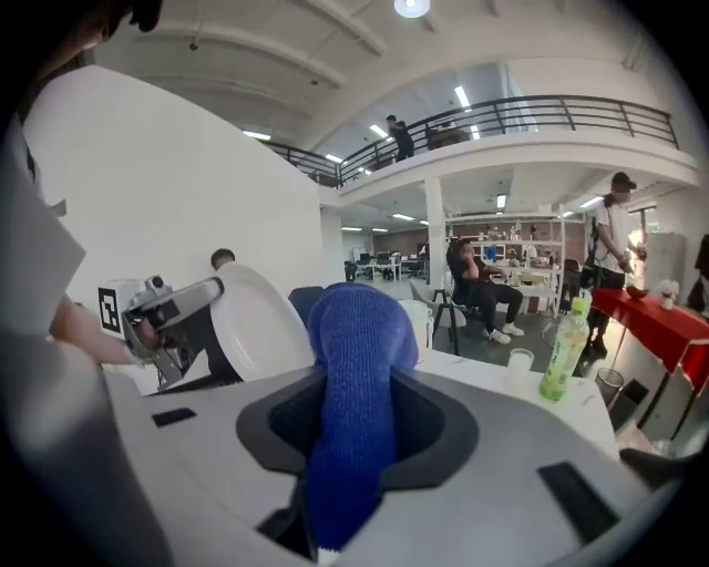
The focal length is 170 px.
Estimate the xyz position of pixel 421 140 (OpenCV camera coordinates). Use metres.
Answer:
(1.350, -3.081, 2.802)

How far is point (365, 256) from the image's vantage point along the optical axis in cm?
691.4

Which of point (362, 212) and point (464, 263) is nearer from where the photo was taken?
point (464, 263)

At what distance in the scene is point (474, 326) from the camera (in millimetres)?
2019

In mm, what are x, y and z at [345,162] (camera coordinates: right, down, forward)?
(-375, -3419, 4087)

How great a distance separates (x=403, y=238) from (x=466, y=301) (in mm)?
6082

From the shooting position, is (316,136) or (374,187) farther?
(316,136)

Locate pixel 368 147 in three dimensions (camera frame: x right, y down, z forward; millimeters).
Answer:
(241, -3324, 3421)

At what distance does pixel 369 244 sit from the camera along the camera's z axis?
24.774 feet

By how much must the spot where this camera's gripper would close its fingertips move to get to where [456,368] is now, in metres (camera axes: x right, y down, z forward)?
(0.279, 0.181, 0.288)

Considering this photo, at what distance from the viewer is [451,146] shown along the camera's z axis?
2.12m

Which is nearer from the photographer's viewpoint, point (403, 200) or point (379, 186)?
point (379, 186)

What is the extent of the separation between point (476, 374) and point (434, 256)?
2.77m

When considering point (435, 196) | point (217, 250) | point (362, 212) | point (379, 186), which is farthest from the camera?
point (362, 212)

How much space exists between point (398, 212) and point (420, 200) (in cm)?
104.2

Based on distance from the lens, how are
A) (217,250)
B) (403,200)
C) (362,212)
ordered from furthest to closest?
(362,212) → (403,200) → (217,250)

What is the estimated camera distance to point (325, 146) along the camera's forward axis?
5495 mm

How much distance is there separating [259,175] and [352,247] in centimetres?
572.0

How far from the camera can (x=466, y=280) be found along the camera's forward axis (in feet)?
5.71

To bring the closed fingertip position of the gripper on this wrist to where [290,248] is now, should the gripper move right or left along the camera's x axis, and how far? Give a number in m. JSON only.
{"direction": "left", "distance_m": 0.772}

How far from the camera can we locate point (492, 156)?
1805 mm

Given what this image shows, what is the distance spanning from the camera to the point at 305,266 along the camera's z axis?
1.98 m

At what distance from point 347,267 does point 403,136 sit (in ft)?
15.09

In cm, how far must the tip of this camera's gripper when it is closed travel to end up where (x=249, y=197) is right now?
197.2

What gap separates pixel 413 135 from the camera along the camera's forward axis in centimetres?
288.8

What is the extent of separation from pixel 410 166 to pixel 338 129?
3173 mm

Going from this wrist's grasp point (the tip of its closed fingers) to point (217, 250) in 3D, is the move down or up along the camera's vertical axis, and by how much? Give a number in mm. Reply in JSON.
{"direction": "up", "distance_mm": 326}
